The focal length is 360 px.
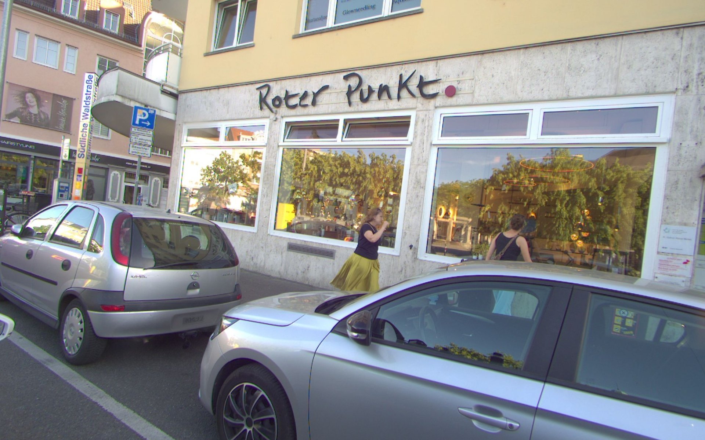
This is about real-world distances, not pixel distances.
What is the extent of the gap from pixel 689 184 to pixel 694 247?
0.77 m

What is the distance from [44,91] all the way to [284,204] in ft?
73.8

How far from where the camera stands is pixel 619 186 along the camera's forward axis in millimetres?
10439

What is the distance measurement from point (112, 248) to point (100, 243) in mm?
300

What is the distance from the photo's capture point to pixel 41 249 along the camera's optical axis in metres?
3.69

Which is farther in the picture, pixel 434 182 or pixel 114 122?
pixel 114 122

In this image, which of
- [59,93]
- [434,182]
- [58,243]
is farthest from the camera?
[59,93]

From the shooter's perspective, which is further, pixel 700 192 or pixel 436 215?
pixel 436 215

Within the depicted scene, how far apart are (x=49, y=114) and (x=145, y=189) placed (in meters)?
6.54

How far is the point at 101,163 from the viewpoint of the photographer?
2347cm

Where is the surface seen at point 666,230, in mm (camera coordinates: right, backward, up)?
(4084, -4737, -4)

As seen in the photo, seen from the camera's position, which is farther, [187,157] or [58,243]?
[187,157]

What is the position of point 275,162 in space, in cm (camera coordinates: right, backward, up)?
(-180, -825, 148)

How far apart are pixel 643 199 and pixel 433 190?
12.9ft

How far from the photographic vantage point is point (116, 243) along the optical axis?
10.6 ft

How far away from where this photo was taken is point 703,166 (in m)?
4.56

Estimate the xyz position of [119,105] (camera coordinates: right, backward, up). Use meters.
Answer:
(-6.04, -9.34, 3.09)

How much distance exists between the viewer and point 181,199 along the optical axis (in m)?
10.1

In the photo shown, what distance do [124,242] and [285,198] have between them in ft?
17.3

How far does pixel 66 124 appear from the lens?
73.2ft

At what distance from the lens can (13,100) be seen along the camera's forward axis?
20.7 meters

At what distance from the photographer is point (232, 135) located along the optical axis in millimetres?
11527

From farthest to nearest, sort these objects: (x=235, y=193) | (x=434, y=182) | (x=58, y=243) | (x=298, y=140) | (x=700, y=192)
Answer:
(x=235, y=193) > (x=298, y=140) > (x=434, y=182) > (x=700, y=192) > (x=58, y=243)
